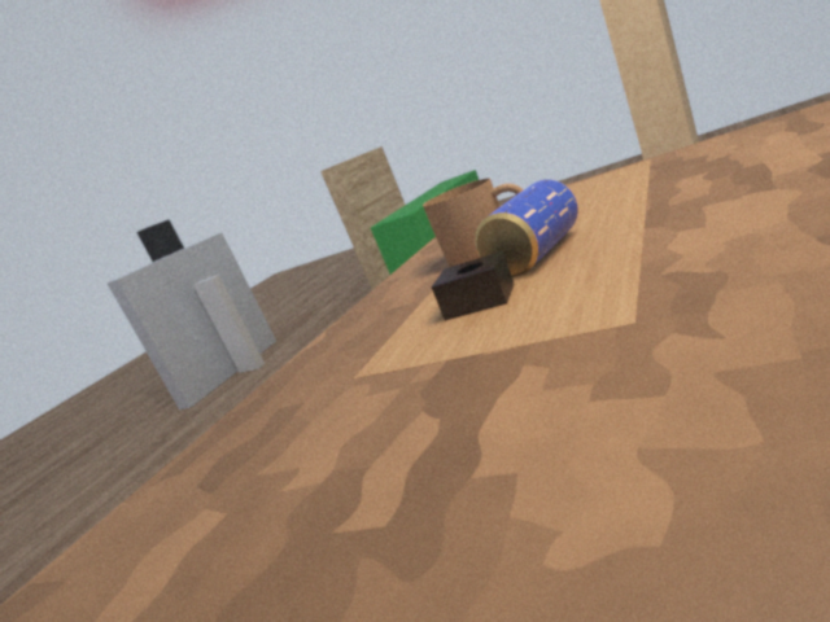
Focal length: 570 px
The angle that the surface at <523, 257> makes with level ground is 89 deg.
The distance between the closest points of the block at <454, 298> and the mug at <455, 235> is 124 mm.
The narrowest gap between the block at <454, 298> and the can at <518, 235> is 17 mm.
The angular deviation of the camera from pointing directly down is 74 deg.
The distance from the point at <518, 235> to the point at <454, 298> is 90 mm.
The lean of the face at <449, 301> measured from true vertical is 0 deg.
